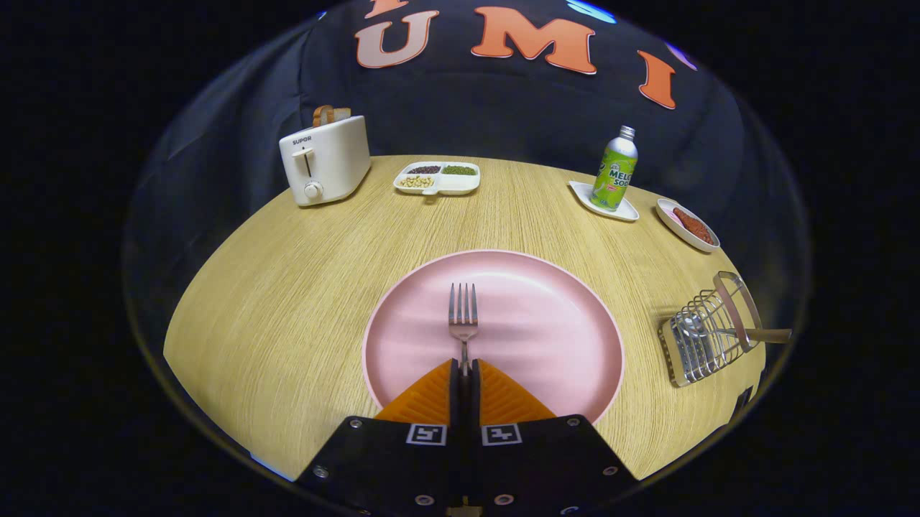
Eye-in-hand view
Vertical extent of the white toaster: 15.0 centimeters
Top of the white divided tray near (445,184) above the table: 1.8 centimeters
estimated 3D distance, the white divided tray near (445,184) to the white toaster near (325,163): 21.0 centimeters
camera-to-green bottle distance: 29.2 centimeters
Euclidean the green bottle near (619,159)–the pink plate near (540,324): 34.5 centimeters
